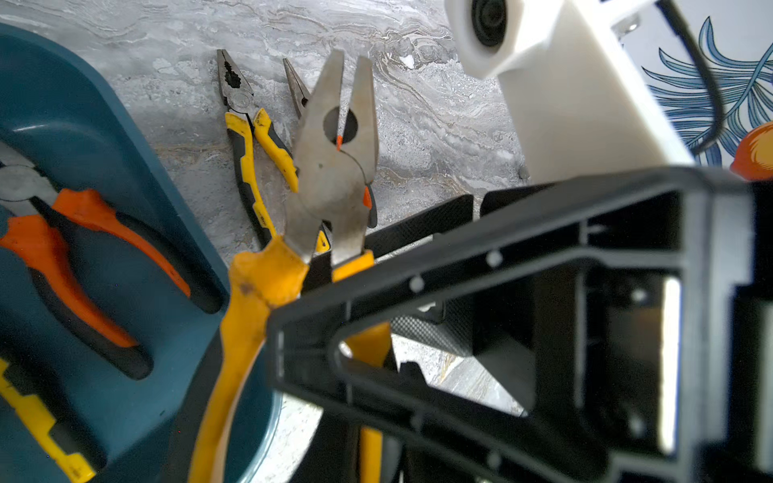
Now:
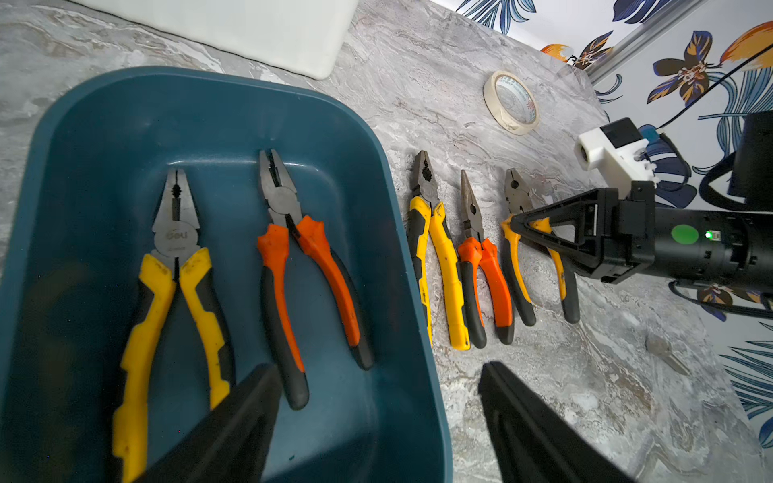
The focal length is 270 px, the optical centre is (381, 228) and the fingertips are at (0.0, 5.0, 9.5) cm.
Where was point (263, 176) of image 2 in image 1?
out of view
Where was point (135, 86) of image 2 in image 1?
out of view
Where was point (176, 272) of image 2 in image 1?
out of view
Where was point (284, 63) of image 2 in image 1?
out of view
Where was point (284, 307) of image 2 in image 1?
[77, 298]
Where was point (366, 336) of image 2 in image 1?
[199, 285]
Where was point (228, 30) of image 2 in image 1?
out of view
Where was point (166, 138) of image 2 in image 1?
out of view
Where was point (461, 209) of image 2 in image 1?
[295, 107]
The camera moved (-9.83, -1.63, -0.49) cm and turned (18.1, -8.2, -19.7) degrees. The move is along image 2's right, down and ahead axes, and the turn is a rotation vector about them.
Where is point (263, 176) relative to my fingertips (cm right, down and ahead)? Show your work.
Match in image 1: out of view, so can't triangulate
Estimated depth ≈ 19.1 cm
Right of the camera ≈ -8.3 cm
Down from the camera ≈ -3.4 cm
From the fingertips = (right, down, depth) − fingertips = (-8.3, -3.4, 19.1) − (0.0, 5.0, 9.5) = (-8.3, -8.4, 9.6) cm
If I closed now, would that point be between the fingertips? no
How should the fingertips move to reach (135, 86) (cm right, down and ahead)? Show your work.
Match in image 1: out of view, so can't triangulate
Estimated depth ≈ 13.4 cm
Right of the camera ≈ -12.2 cm
Down from the camera ≈ -6.6 cm
From the fingertips = (right, down, depth) − fingertips = (-12.2, -6.6, 13.4) − (0.0, 5.0, 9.5) = (-12.2, -11.6, 3.9) cm
If I closed now, would that point be between the fingertips? no
